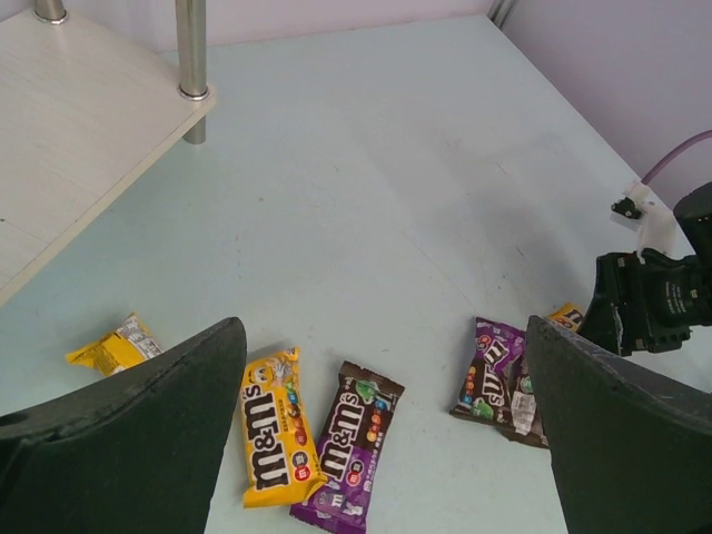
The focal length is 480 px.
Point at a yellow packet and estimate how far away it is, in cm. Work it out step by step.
Position in the image: (287, 477)
Edges: (256, 361), (287, 504)
Span in the image = √((287 - 256)² + (504 - 361)²) = 146 px
Physical span ≈ 11.4 cm
Distance = focal length × physical span / span in the image = 480 × 11.4 / 146 = 37.5 cm
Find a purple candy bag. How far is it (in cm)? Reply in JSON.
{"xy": [333, 511], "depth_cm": 37.7}
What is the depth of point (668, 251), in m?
0.47
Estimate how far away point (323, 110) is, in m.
0.62
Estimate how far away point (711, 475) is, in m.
0.06
